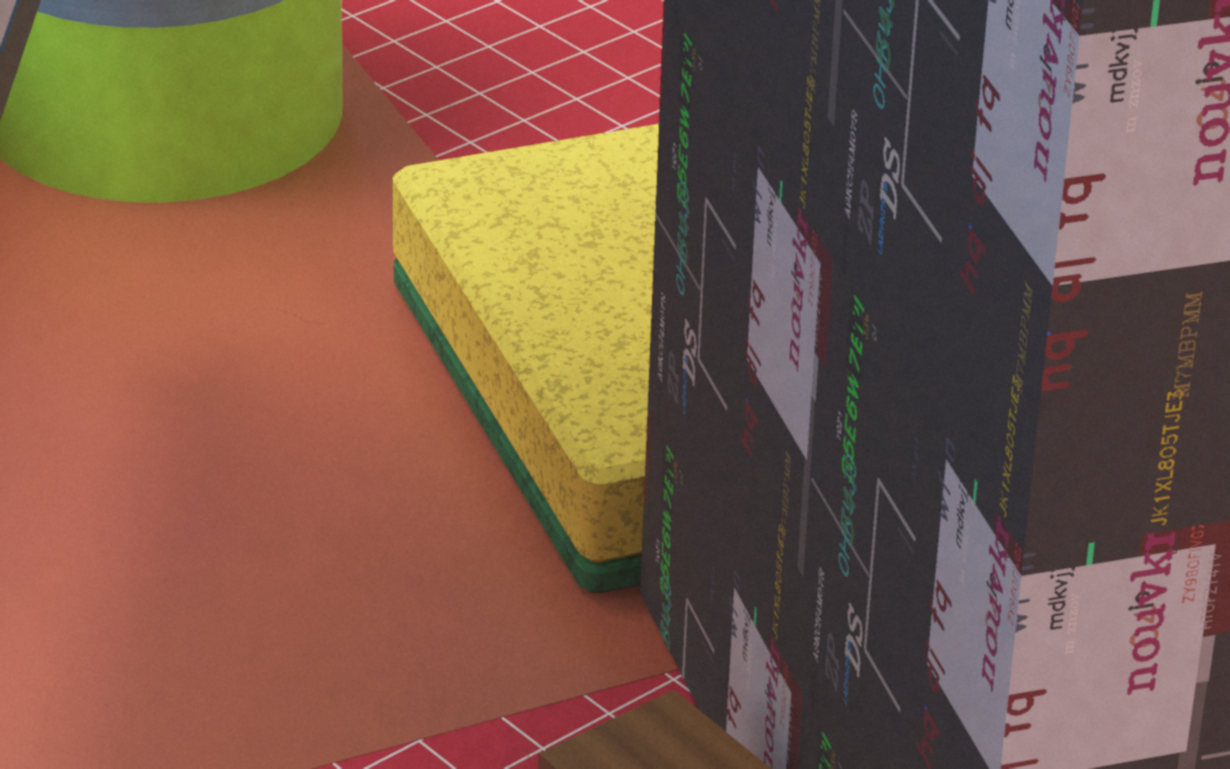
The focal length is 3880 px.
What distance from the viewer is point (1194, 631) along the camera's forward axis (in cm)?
50.7

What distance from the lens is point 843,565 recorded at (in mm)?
563

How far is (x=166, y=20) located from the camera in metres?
0.759

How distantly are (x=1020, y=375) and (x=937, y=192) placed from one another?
0.105 ft

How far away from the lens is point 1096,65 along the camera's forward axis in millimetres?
453

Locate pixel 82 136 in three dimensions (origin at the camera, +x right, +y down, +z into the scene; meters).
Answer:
(-0.106, -0.049, 0.775)

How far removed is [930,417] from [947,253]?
2.6 cm

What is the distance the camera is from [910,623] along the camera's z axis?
0.538 m

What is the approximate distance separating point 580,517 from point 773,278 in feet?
0.344

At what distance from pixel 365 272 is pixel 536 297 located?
0.212 feet

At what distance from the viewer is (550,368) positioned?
68.9cm

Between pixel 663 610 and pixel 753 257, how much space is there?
0.099m

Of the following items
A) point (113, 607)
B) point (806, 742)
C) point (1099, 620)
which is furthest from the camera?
point (113, 607)

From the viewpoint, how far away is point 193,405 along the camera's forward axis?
72.2cm

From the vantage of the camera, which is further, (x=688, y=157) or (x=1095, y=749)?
(x=688, y=157)

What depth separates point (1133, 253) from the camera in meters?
0.470

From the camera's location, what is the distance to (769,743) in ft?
2.011

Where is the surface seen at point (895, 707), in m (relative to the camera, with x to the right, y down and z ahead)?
(0.040, 0.046, 0.550)

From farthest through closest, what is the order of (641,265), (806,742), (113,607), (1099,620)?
(641,265), (113,607), (806,742), (1099,620)

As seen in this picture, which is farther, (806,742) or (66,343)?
(66,343)

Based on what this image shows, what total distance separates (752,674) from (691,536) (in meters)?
0.033

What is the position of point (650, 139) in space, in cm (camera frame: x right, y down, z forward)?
(0.7, -4.8, 75.6)
